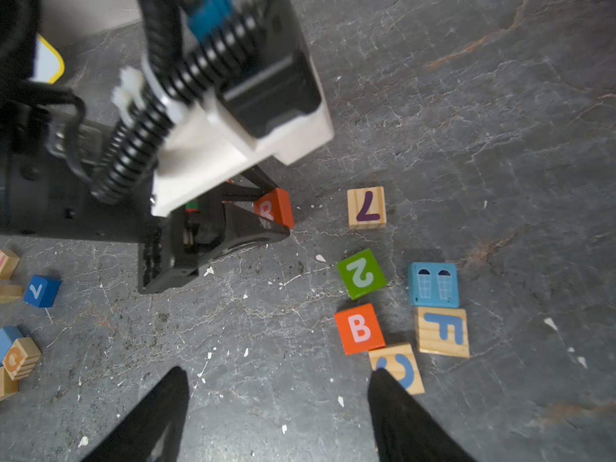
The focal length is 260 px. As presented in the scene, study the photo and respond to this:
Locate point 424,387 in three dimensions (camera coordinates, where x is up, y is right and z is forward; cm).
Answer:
(-10.6, 8.3, 19.7)

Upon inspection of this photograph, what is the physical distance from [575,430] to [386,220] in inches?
6.58

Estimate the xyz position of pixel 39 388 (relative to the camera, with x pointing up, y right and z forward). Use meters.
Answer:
(-0.163, -0.298, 0.256)

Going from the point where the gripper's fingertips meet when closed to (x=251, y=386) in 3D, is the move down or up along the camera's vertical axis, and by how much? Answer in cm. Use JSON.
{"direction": "down", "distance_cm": 7.4}

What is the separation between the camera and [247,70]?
7.6cm

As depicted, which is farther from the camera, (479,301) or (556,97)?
(556,97)

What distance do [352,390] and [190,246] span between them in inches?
6.43

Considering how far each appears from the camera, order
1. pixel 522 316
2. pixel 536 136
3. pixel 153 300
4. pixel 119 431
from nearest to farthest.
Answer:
pixel 119 431 → pixel 522 316 → pixel 536 136 → pixel 153 300

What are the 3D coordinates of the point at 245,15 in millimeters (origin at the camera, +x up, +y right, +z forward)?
(53, -17, 66)

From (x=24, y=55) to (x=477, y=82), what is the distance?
303 mm

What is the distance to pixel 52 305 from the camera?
278 mm

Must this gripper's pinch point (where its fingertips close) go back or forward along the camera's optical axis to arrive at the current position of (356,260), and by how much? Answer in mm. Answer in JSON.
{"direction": "forward", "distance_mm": 118}

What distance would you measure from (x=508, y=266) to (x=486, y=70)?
0.162 meters

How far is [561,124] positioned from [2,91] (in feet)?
1.105

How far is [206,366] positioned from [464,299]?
220mm

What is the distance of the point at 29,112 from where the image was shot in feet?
0.320

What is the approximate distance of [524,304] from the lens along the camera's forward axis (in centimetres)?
20.0

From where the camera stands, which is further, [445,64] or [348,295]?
[445,64]

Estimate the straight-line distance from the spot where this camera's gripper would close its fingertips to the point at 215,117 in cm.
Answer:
8.8

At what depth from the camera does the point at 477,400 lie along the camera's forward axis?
0.191 metres

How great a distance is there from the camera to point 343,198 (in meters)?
0.242

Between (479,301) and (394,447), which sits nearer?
(394,447)

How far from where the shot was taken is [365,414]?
0.200 meters

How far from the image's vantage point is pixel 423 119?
0.808 feet

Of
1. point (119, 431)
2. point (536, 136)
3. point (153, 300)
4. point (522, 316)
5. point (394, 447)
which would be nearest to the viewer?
point (119, 431)

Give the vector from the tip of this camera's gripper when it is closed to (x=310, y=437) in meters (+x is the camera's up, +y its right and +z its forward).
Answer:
(-0.099, 0.010, 0.107)

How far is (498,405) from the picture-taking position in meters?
0.188
